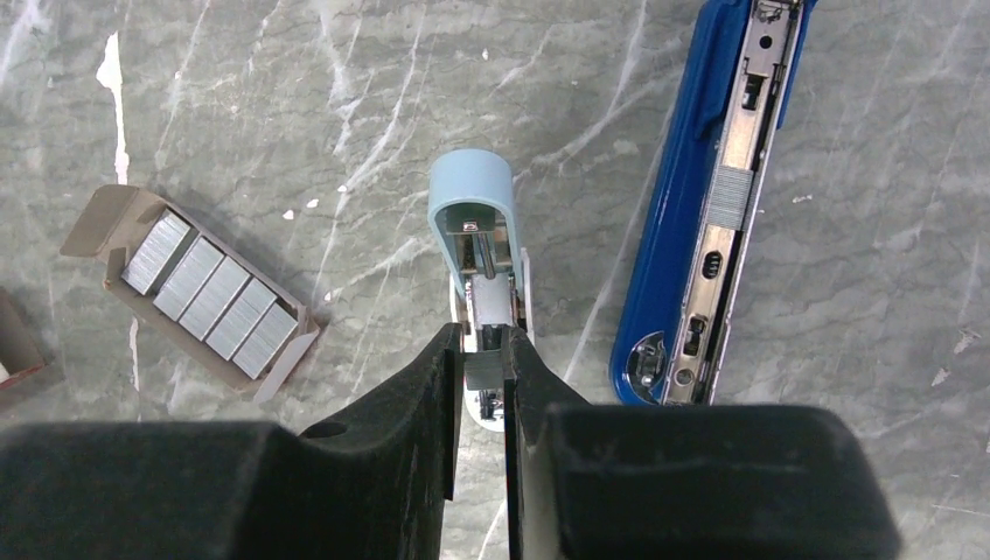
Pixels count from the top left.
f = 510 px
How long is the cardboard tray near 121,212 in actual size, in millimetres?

96 mm

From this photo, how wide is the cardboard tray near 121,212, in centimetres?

4.4 cm

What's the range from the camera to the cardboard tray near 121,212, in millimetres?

196 mm

